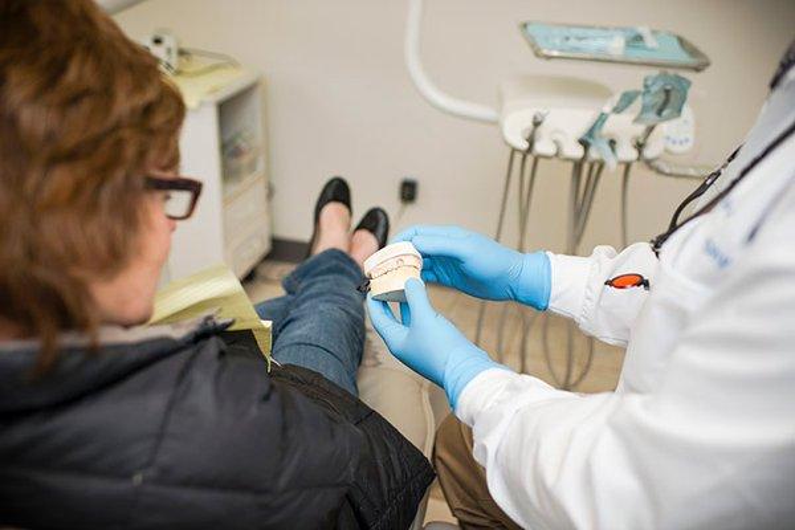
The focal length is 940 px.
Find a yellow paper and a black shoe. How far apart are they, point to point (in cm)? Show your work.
Yellow paper: at (211, 300), depth ≈ 105.2 cm
Black shoe: at (326, 198), depth ≈ 181.0 cm
Difference in the image plane ≈ 18.4 cm
Depth difference = 181.0 − 105.2 = 75.8 cm
Total distance = √(difference in the image plane² + depth difference²) = √(18.4² + 75.8²) = 78.0 cm
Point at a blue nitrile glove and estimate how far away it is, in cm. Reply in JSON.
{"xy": [481, 265], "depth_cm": 122.8}
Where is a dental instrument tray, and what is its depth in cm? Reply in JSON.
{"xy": [614, 45], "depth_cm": 144.2}
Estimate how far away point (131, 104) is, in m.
0.804
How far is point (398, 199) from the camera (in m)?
2.157
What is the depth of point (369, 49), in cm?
199.3
